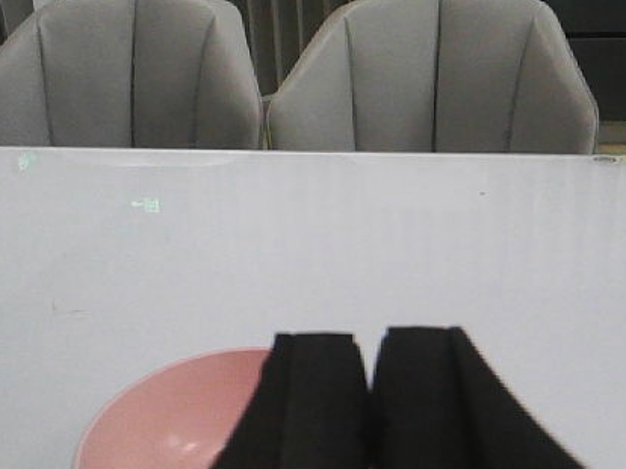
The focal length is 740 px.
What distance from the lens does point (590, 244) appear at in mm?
621

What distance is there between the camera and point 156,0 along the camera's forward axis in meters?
1.194

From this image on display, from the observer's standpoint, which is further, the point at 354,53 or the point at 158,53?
the point at 158,53

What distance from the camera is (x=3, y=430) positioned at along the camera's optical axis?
0.444m

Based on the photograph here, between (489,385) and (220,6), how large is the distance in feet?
3.789

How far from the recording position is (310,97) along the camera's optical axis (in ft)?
3.564

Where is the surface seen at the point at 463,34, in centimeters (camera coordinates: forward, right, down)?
(108.4, 22.5, -30.0)

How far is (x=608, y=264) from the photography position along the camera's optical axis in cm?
58.8

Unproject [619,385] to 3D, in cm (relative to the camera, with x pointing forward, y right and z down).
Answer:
(44.4, 18.4, 9.0)

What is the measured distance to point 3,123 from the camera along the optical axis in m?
1.169

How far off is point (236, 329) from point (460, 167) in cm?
38.1

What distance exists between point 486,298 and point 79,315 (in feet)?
0.979

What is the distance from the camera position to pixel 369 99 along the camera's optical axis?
111.6 cm

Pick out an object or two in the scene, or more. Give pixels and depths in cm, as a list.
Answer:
- salmon-pink round bowl (162, 445): 38.3 cm

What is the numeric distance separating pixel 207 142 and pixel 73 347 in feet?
2.163

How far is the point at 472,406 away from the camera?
0.296ft

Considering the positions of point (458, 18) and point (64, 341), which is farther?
point (458, 18)

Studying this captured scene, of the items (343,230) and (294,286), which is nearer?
(294,286)
